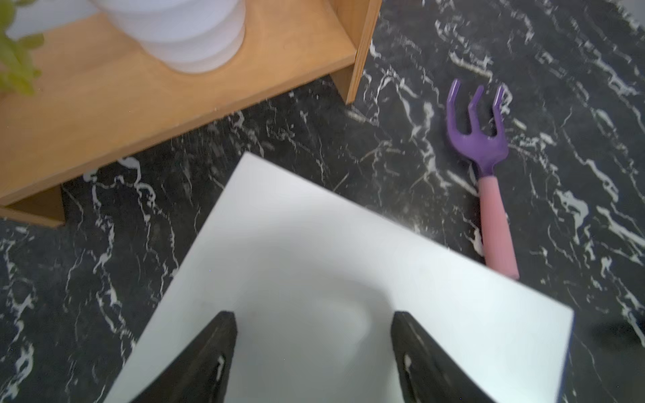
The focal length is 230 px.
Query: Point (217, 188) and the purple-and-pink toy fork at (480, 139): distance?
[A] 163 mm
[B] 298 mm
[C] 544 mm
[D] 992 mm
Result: B
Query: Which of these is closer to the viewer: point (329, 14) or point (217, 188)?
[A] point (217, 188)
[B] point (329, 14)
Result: B
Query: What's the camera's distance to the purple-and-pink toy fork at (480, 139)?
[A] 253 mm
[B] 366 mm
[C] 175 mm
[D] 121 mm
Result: A
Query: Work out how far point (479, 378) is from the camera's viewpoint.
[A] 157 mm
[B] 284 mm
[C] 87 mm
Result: C
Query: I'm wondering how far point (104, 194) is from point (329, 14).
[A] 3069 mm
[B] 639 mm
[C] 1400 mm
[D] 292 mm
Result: D
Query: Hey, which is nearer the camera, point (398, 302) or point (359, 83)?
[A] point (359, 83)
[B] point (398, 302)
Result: B
